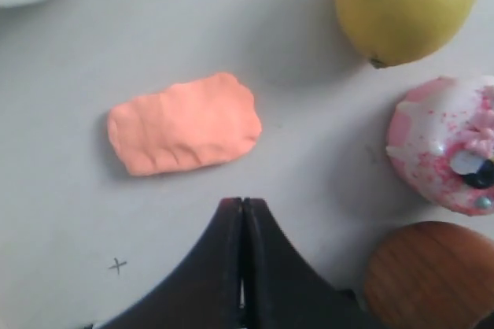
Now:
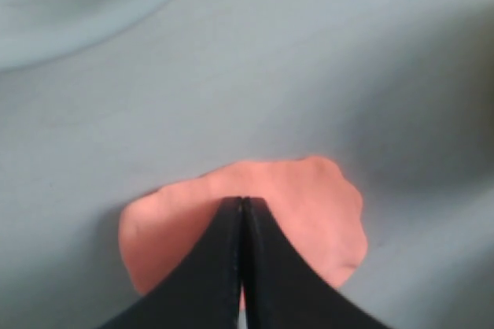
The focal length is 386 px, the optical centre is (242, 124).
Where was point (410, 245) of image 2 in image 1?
[291, 127]
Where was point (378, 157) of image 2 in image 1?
[263, 72]
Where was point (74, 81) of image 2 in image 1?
[76, 38]
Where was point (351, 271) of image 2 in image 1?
[253, 142]
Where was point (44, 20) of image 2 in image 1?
[56, 4]
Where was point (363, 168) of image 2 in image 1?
[255, 80]
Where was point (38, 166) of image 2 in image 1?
[58, 91]
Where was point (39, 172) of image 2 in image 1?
[59, 95]
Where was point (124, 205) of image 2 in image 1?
[109, 109]
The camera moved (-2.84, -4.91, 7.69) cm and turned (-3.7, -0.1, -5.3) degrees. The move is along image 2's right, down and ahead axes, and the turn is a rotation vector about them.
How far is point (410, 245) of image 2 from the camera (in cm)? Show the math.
Match in image 1: (291, 127)
Lens distortion: small
Without the rotation = (291, 127) rotated by (3.7, 0.1, 5.3) degrees = (292, 107)
Parallax in y = 107 - 245 = -138 px
Pixels from centre = 107 - 124 = -17 px
Depth = (focal length * move down - pixels from centre * move ahead) / parallax = (386 * (-4.91) - (-17) * 7.69) / (-138) = (-1895.26 - (-130.73)) / (-138) = -1764.53 / (-138) = 12.8 cm
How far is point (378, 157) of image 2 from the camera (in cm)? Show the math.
Match in image 1: (263, 72)
Lens distortion: small
Without the rotation = (263, 72) rotated by (3.7, 0.1, 5.3) degrees = (270, 49)
Parallax in x = 270 - 378 = -108 px
Pixels from centre = 270 - 242 = 28 px
Depth = (focal length * move right - pixels from centre * move ahead) / parallax = (386 * (-2.84) - 28 * 7.69) / (-108) = (-1096.24 - 215.32) / (-108) = -1311.56 / (-108) = 12.1 cm
